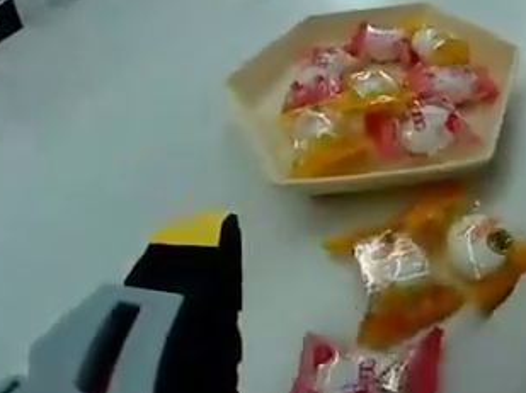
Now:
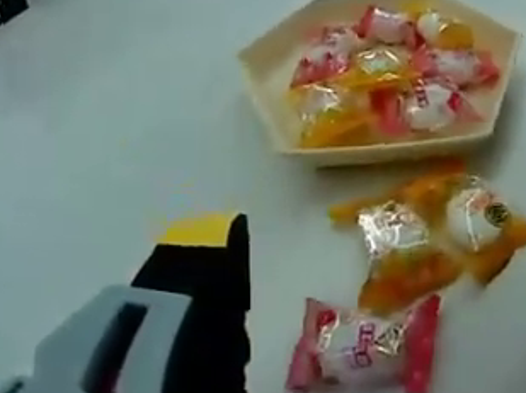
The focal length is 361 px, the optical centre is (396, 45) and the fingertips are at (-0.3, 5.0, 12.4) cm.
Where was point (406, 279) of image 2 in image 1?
[407, 311]
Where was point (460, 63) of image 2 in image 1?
[457, 81]
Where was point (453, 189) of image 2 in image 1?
[454, 216]
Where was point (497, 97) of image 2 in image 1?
[497, 116]
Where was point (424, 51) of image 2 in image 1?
[420, 70]
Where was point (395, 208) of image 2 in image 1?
[393, 238]
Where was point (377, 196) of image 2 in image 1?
[374, 226]
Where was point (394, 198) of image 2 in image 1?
[391, 227]
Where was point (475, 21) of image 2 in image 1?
[472, 35]
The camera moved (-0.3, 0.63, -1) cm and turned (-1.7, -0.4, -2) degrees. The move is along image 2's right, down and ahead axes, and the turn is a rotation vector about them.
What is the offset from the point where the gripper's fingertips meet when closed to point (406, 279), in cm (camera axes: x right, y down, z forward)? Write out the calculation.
Same point in image 1: (407, 311)
Lens distortion: too large to triangulate
Estimated depth ≈ 13.5 cm
Right of the camera ≈ 0.5 cm
Down from the camera ≈ 10.4 cm
From the fingertips = (right, down, depth) - fingertips = (0.5, 10.4, 13.5) - (-0.3, 5.0, 12.4) = (0.8, 5.4, 1.1) cm
Would the fingertips close on that exact spot? no
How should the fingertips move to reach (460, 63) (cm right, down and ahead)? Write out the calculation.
Same point in image 1: (457, 81)
Lens distortion: small
With the camera's turn undone = (457, 81) rotated by (1.7, 0.4, 2) degrees = (458, 72)
Shift in y = 72 - 63 = 9 px, too small to triangulate
Estimated depth ≈ 25.3 cm
Right of the camera = (x - centre x) × depth / focal length = (460 - 396) × 25.3 / 361 = 4.5 cm
Down from the camera = (y - centre y) × depth / focal length = (63 - 45) × 25.3 / 361 = 1.3 cm
From the fingertips = (right, down, depth) - fingertips = (4.5, 1.3, 25.3) - (-0.3, 5.0, 12.4) = (4.8, -3.7, 12.9) cm
Would the fingertips close on that exact spot? no
